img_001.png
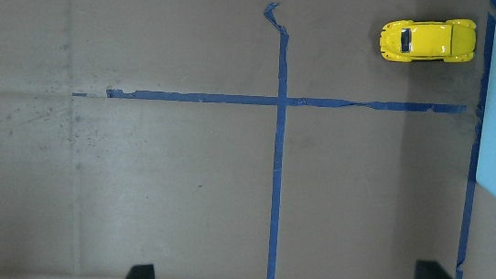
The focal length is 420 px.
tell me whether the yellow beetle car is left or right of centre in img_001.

right

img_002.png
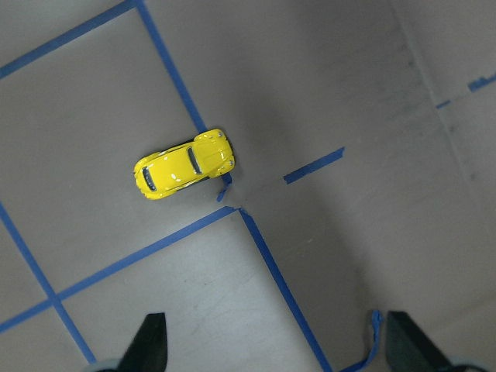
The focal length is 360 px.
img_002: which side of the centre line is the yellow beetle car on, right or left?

left

